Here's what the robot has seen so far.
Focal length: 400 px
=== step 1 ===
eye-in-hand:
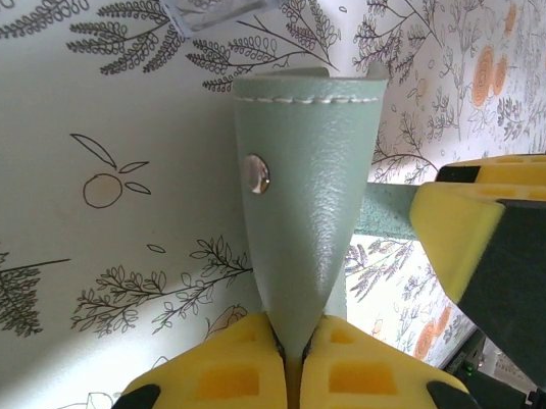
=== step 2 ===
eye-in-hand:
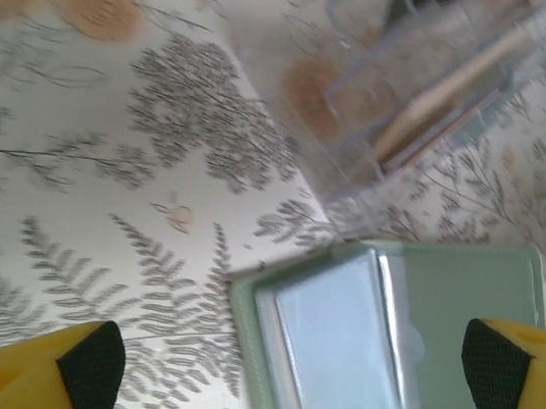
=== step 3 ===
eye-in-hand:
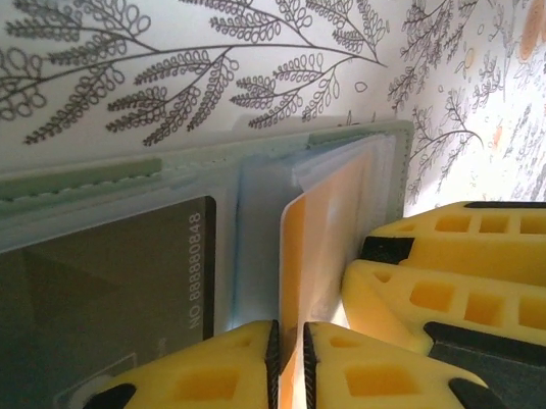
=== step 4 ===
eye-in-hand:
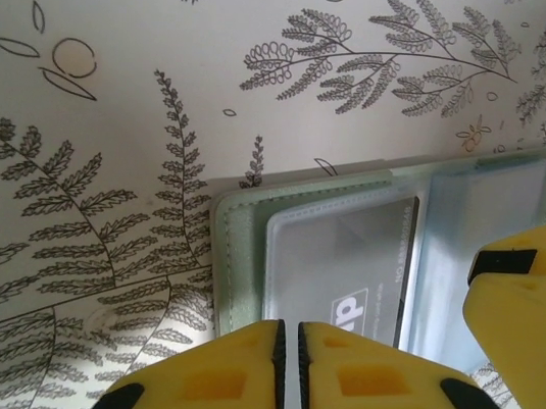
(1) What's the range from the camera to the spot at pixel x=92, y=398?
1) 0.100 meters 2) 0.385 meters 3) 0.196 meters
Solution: 1
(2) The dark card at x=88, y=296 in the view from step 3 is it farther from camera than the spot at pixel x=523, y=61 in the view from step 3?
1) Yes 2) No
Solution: 2
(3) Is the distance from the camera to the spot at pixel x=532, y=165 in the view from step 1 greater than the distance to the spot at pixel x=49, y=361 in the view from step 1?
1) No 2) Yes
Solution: 2
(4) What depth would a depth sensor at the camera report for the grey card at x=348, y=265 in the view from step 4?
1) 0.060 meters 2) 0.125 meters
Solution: 2
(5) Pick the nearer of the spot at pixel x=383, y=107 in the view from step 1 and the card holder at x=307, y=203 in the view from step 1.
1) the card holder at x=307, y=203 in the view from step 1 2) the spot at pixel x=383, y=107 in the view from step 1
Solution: 1
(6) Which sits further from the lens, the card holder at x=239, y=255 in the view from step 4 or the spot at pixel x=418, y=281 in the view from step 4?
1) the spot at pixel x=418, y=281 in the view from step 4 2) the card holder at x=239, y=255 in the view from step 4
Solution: 1
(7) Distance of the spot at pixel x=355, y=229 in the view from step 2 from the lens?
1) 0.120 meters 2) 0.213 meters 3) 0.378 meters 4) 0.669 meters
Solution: 2
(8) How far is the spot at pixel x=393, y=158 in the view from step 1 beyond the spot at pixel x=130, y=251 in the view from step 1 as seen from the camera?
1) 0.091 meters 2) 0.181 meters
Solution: 1
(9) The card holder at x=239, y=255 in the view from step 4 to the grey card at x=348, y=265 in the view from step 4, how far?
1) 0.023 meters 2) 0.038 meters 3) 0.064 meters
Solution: 2
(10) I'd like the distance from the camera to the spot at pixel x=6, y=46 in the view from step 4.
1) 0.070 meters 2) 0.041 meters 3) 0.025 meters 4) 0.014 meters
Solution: 1
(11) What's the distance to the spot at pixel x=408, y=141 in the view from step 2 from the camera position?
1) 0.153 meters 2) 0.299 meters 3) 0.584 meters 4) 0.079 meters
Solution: 1
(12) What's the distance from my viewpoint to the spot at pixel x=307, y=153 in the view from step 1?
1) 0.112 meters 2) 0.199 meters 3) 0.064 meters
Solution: 3
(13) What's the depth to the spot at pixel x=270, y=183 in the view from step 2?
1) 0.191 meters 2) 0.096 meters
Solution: 1
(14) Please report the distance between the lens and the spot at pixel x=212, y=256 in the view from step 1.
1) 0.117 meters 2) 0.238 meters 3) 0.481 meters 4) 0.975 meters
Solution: 1
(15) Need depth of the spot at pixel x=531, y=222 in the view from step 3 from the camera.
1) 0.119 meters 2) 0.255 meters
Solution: 1
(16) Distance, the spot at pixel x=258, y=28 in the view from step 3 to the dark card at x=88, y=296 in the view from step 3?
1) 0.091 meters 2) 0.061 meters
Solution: 2
